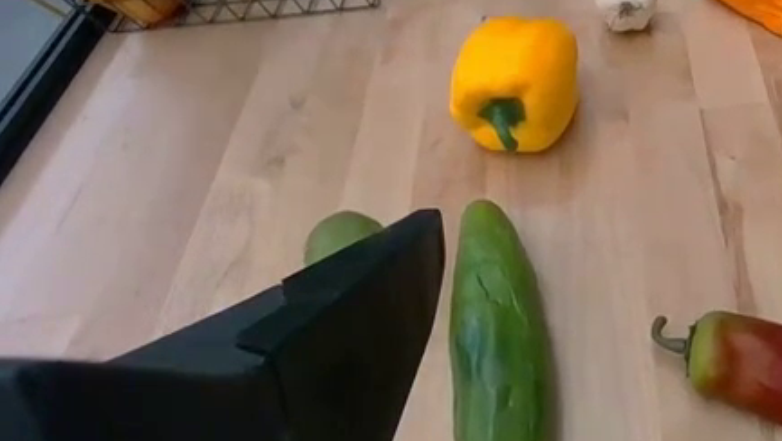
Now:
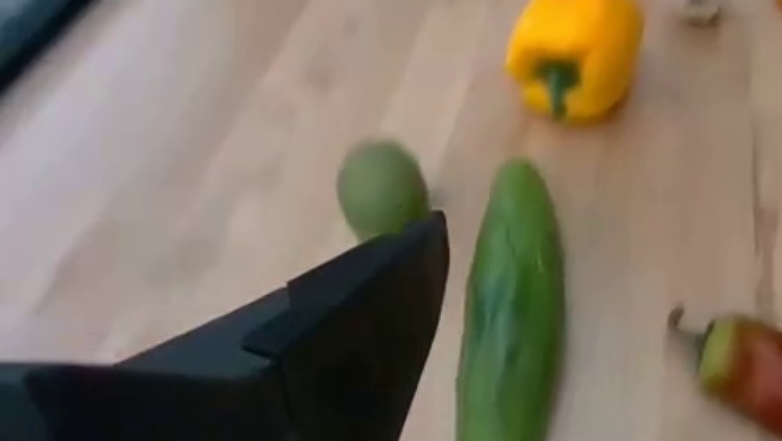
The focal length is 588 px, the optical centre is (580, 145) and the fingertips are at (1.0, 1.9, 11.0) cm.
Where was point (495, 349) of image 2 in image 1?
[486, 393]
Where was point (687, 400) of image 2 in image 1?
[683, 406]
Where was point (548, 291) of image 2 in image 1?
[528, 331]
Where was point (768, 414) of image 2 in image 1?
[762, 404]
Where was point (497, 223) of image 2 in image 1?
[468, 271]
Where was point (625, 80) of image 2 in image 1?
[570, 104]
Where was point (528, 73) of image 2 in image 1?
[474, 115]
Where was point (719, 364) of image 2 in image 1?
[707, 365]
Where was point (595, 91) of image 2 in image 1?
[540, 122]
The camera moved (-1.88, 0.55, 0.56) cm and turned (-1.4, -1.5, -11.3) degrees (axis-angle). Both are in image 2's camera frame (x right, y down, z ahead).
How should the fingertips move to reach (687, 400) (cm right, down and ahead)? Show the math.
In image 1: (683, 406)
Lens distortion: small
With the camera's turn undone = (683, 406) rotated by (1.4, 1.5, 11.3) degrees = (646, 406)
Disparity in x = 646 − 687 = -41 px
Pixels from centre = 646 − 580 = 66 px
Depth = (focal length × move right − pixels from centre × move ahead) ÷ disparity = (588 × (-1.88) − 66 × 0.56) ÷ (-41) = (-1105.44 − 36.96) ÷ (-41) = -1142.4 ÷ (-41) = 27.9 cm
Right of the camera = (x − centre x) × depth ÷ focal length = (687 − 580) × 27.9 ÷ 588 = 5.1 cm
Down from the camera = (y − centre y) × depth ÷ focal length = (400 − 145) × 27.9 ÷ 588 = 12.1 cm
From the fingertips = (right, down, depth) − fingertips = (5.1, 12.1, 27.9) − (1.0, 1.9, 11.0) = (4.1, 10.2, 16.9) cm
Would the fingertips close on that exact spot? no
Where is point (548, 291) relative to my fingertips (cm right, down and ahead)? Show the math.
In image 1: (528, 331)
Lens distortion: small
With the camera's turn undone = (528, 331) rotated by (1.4, 1.5, 11.3) degrees = (510, 303)
Disparity in x = 510 − 548 = -38 px
Pixels from centre = 510 − 580 = -70 px
Depth = (focal length × move right − pixels from centre × move ahead) ÷ disparity = (588 × (-1.88) − (-70) × 0.56) ÷ (-38) = (-1105.44 − (-39.2)) ÷ (-38) = -1066.24 ÷ (-38) = 28.1 cm
Right of the camera = (x − centre x) × depth ÷ focal length = (548 − 580) × 28.1 ÷ 588 = -1.5 cm
Down from the camera = (y − centre y) × depth ÷ focal length = (291 − 145) × 28.1 ÷ 588 = 7.0 cm
From the fingertips = (right, down, depth) − fingertips = (-1.5, 7.0, 28.1) − (1.0, 1.9, 11.0) = (-2.5, 5.1, 17.1) cm
Would the fingertips close on that exact spot? no
